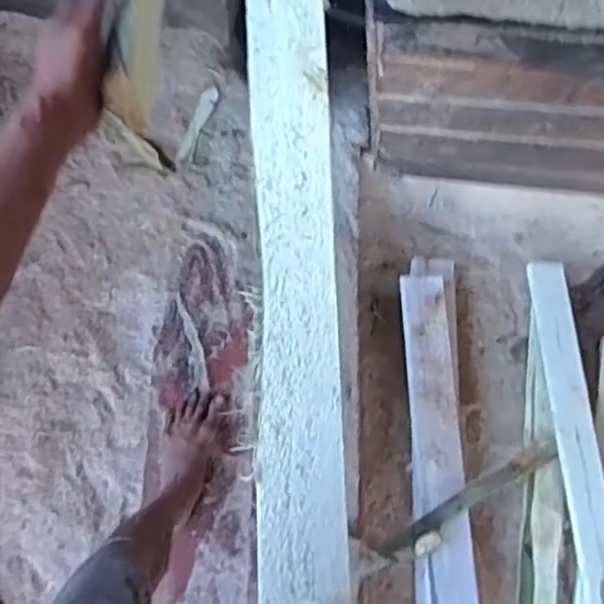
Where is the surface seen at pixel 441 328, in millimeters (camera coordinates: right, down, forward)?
(301, 45, 1462)

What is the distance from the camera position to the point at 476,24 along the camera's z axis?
881 mm

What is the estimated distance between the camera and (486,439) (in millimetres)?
1522

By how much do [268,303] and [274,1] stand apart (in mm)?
283

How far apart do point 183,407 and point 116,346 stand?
0.18 meters

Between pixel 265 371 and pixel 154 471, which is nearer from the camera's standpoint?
pixel 265 371

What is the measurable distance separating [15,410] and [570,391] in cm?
112.1

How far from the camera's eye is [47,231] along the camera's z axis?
1349 millimetres

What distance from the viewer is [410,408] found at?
4.732ft

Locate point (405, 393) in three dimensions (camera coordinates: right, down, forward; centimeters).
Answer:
(22.3, 18.6, 148.9)

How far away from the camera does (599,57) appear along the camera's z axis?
3.049ft

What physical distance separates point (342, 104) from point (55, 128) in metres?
1.05

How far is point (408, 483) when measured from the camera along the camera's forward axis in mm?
1454

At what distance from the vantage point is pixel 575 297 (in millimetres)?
1572

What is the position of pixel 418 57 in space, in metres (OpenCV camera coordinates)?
(0.181, -0.385, 0.993)

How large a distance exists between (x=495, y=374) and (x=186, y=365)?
2.299 ft

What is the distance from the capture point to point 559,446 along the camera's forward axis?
56.96 inches

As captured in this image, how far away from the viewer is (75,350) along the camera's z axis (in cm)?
133.4

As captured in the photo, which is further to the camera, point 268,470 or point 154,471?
point 154,471

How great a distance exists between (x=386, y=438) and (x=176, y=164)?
2.386ft
